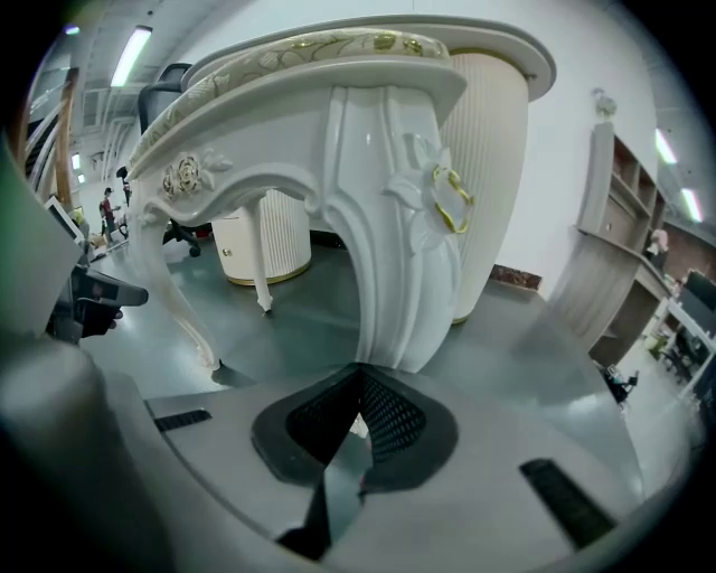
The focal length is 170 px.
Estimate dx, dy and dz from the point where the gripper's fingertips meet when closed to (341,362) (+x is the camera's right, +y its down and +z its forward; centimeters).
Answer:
(-3.2, 12.1, 24.2)

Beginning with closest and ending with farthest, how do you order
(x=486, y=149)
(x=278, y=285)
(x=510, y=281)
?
(x=486, y=149), (x=278, y=285), (x=510, y=281)

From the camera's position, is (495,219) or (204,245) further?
(204,245)

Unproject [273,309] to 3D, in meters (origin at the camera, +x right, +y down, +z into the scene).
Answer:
(-0.258, 0.080, 0.470)

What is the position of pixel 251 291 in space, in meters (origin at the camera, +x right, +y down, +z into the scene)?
(-0.381, 0.031, 0.533)

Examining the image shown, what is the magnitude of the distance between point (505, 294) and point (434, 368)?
62.8cm

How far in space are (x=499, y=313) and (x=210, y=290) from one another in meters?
1.124

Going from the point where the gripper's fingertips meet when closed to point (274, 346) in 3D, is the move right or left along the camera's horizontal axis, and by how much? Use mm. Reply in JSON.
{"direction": "left", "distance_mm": 196}

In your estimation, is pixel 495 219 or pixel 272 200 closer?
pixel 495 219

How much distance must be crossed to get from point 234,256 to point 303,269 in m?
0.262

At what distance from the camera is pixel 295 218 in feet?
1.799

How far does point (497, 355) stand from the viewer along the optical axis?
0.389m

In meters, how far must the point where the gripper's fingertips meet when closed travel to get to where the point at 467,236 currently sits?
0.392

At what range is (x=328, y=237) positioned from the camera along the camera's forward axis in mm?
920

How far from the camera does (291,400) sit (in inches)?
2.53

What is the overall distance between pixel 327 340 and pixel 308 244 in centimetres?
42.0

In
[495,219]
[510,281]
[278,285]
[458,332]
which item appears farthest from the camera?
[510,281]

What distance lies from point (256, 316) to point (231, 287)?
226 millimetres

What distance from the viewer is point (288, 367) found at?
1.058 feet

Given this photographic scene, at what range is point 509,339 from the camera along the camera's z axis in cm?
43.6

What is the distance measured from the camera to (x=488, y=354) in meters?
0.395

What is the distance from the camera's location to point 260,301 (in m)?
0.424

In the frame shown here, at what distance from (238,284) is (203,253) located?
1.904ft

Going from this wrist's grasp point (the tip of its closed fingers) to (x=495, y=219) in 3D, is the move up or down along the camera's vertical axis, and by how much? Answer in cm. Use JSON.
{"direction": "up", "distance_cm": 20.0}

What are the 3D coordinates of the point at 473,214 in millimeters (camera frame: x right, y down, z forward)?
(257, -154, 323)

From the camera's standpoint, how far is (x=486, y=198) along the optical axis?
29.8 centimetres

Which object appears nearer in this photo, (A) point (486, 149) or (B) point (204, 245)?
(A) point (486, 149)
